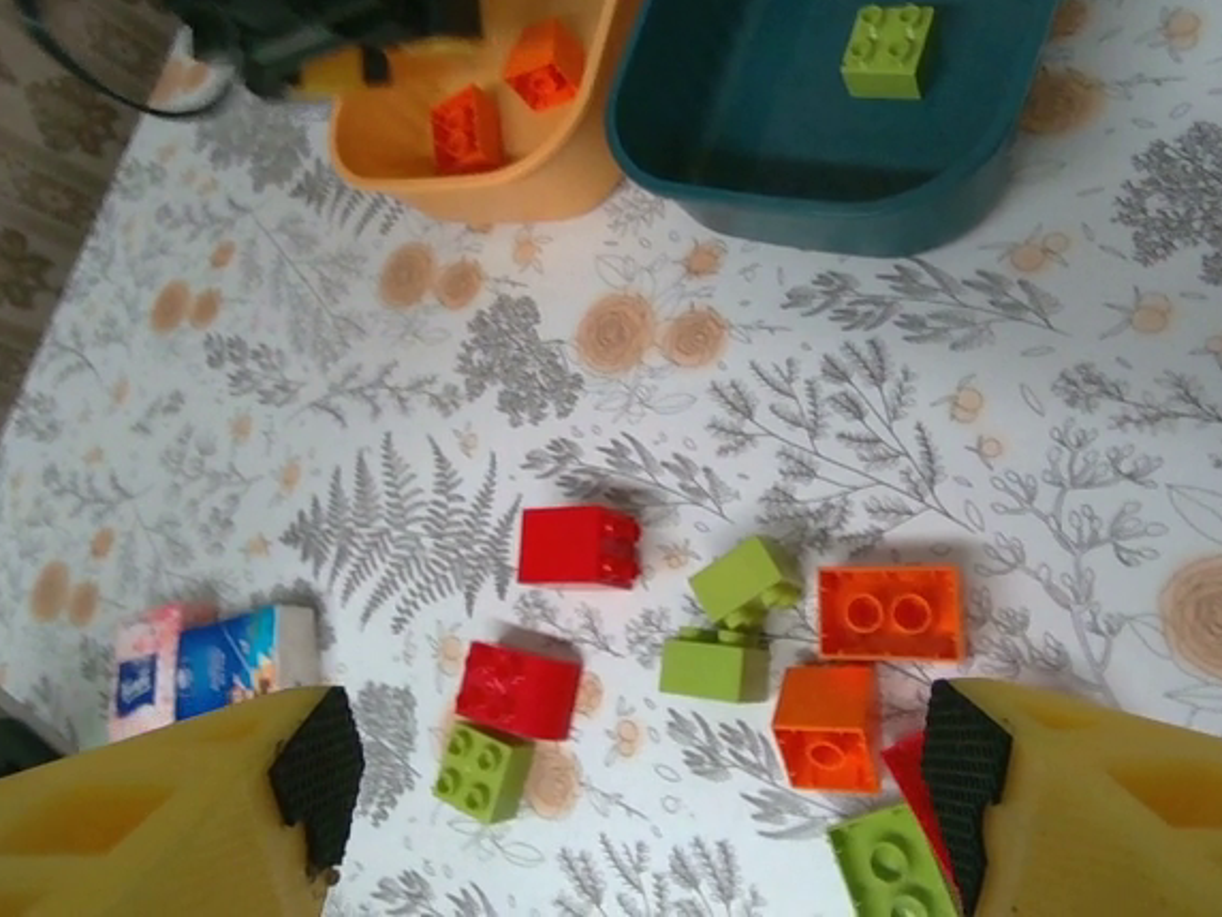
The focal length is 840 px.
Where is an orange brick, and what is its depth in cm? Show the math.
Pixel: (889, 614)
Endpoints: (819, 613), (962, 613)
Span in the image = 962 - 819 = 143 px
True span ≈ 4.8 cm
Distance from the camera = focal length × true span / span in the image = 840 × 4.8 / 143 = 28.2 cm
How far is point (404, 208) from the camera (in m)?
0.490
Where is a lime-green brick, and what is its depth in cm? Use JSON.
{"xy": [742, 578], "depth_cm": 30.2}
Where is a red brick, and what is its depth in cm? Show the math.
Pixel: (575, 548)
Endpoints: (521, 544), (638, 548)
Span in the image = √((638 - 521)² + (548 - 544)²) = 117 px
True span ≈ 4.9 cm
Distance from the camera = focal length × true span / span in the image = 840 × 4.9 / 117 = 35.2 cm
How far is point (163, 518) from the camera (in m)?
0.512
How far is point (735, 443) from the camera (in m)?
0.352
